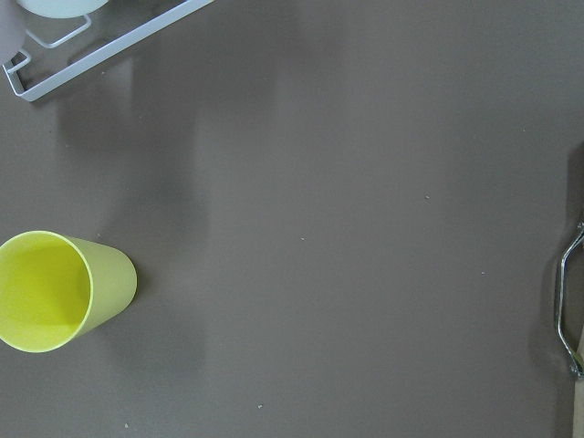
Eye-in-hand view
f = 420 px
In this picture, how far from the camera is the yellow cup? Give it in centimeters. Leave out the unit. 29.8
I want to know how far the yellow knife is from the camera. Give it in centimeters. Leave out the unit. no yellow knife in view
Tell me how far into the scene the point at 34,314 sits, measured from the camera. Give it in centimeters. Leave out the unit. 27.4
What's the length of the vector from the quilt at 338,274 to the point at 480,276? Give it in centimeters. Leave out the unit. quilt not found
